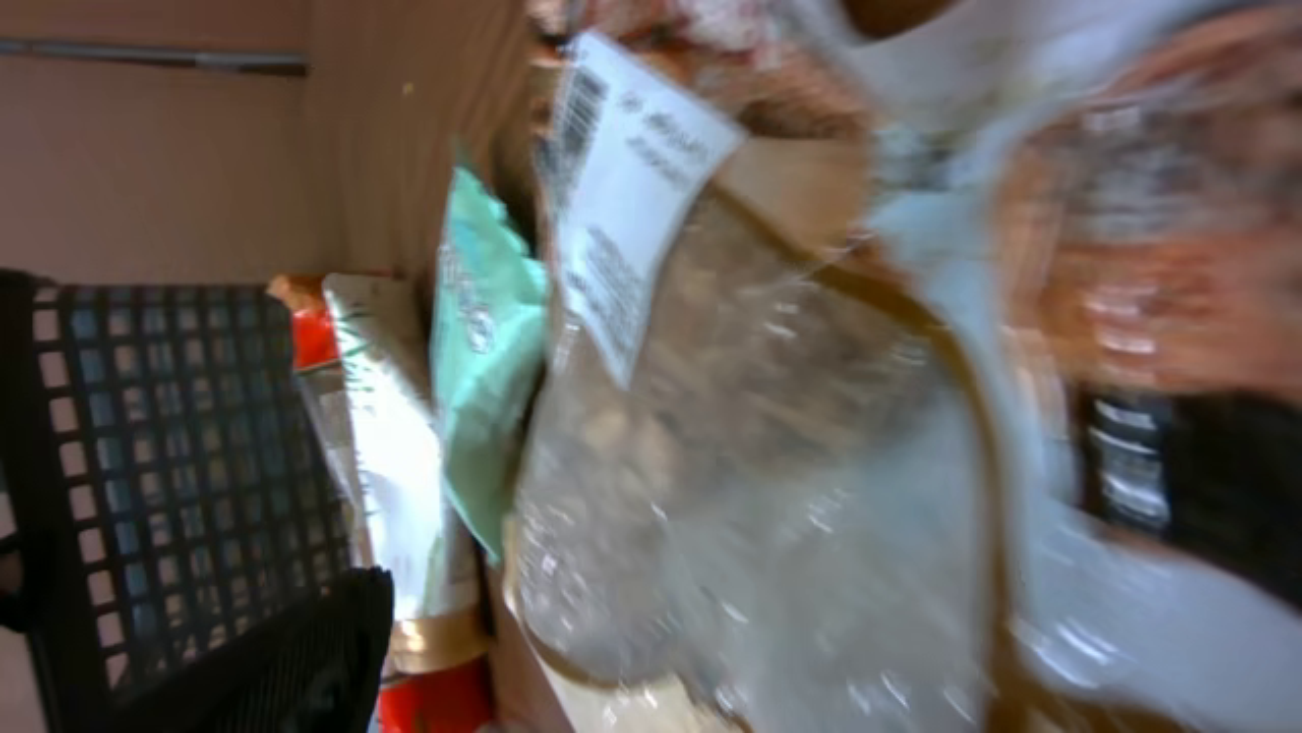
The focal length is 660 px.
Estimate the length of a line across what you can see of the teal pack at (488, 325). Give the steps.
True size ~ 11.3 cm
Opposite edges: (470, 530), (500, 203)
Size in pixels = sqrt((500 - 470)**2 + (530 - 203)**2) = 328 px
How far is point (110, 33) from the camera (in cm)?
76.1
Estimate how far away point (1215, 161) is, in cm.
6.2
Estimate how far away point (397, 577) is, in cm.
34.9
